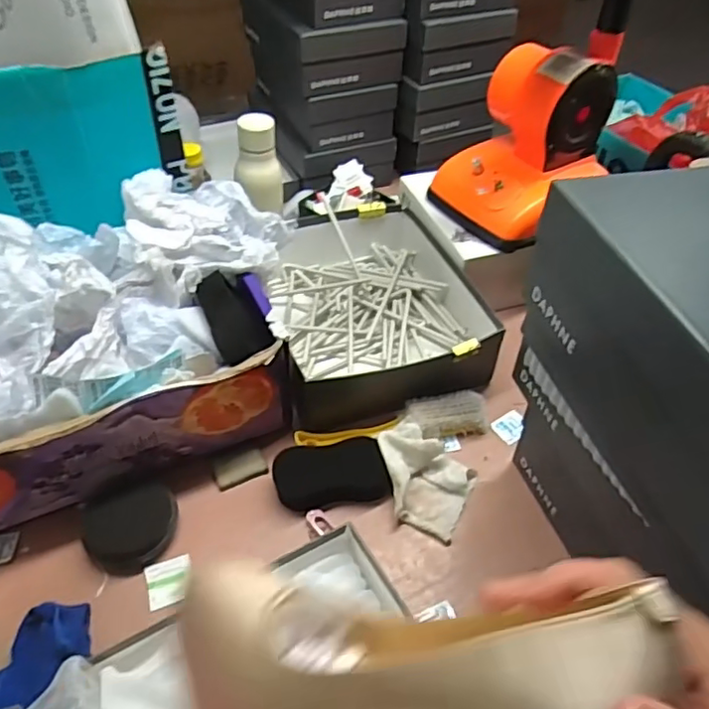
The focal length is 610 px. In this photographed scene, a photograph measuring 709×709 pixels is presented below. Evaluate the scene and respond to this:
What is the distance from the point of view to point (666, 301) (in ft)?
1.196

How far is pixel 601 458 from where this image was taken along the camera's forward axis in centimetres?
49.5

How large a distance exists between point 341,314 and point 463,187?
0.242 metres

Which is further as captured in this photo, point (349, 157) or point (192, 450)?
point (349, 157)

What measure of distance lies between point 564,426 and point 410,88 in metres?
0.675

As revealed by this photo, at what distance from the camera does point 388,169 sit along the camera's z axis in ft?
3.586

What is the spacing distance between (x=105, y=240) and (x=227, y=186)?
0.157 m

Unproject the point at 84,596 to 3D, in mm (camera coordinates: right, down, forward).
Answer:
(-260, 233, 584)

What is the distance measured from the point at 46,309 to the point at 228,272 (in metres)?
0.192

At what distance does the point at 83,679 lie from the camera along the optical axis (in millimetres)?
433

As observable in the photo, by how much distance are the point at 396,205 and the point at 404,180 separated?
43mm

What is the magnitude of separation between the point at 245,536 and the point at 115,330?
25.6 centimetres

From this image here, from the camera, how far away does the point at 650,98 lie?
43.01 inches

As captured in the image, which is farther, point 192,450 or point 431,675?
point 192,450

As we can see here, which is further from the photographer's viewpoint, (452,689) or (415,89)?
(415,89)

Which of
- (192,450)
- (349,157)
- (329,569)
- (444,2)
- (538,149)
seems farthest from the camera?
(349,157)

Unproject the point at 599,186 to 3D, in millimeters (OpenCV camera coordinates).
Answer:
(186, -128, 461)

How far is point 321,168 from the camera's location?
3.373ft

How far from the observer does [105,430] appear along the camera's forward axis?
0.581 metres

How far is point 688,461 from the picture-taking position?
0.368m

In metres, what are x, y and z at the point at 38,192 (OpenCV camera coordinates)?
(-0.361, -0.186, 0.691)

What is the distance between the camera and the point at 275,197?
2.730 ft

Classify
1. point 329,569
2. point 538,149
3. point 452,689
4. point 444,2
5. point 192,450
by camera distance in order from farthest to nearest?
point 444,2
point 538,149
point 192,450
point 329,569
point 452,689
